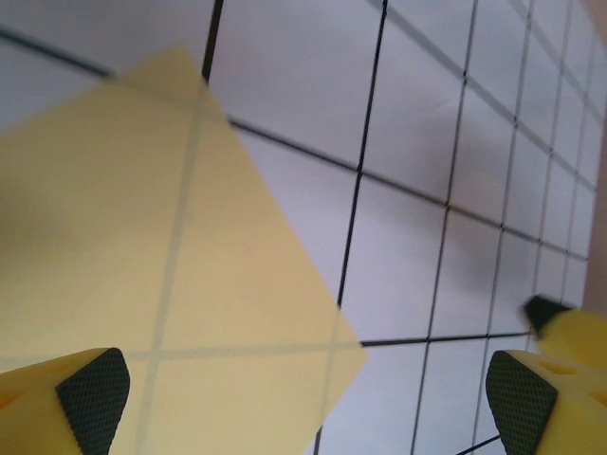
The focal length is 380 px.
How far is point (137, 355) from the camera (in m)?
0.14
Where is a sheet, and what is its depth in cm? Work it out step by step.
Location: (142, 237)
Endpoints: (38, 359), (283, 217)
Span in the image = sqrt((283 - 38)^2 + (359 - 217)^2) = 283 px
True span: about 11.0 cm
Distance from the camera = focal length * true span / span in the image = 380 * 11.0 / 283 = 14.8 cm
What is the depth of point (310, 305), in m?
0.20
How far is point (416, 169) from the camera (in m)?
0.25
